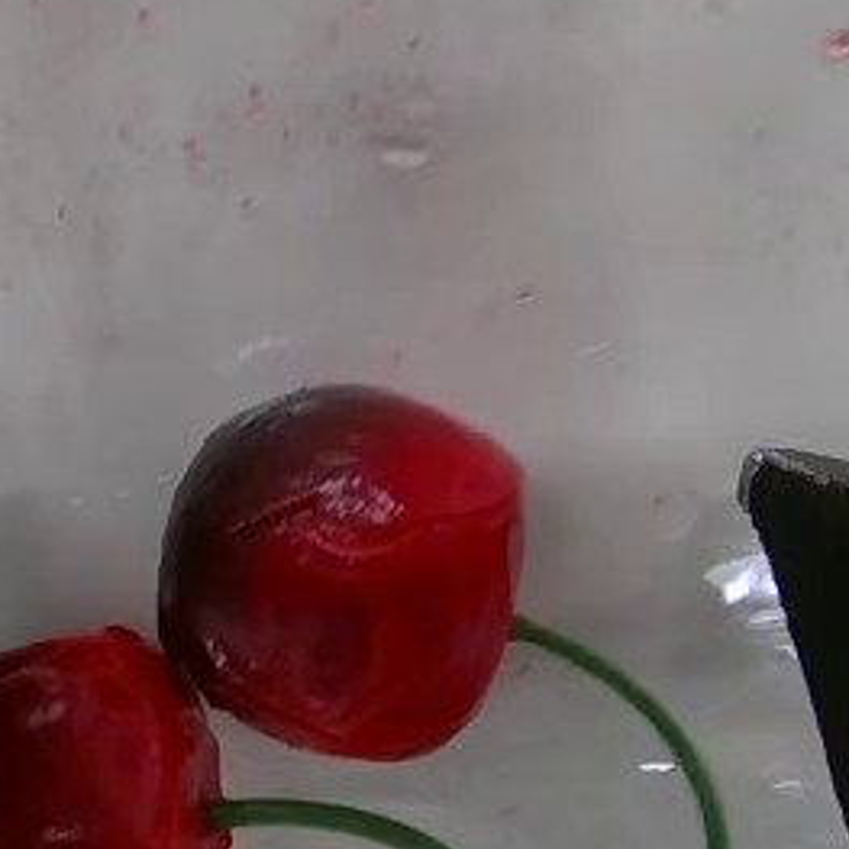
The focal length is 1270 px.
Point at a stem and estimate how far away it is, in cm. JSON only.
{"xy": [250, 811], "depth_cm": 11.4}
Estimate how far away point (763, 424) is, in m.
0.117
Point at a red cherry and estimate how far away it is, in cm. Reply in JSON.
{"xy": [343, 521], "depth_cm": 9.3}
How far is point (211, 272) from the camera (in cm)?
11.5
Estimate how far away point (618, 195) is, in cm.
11.3
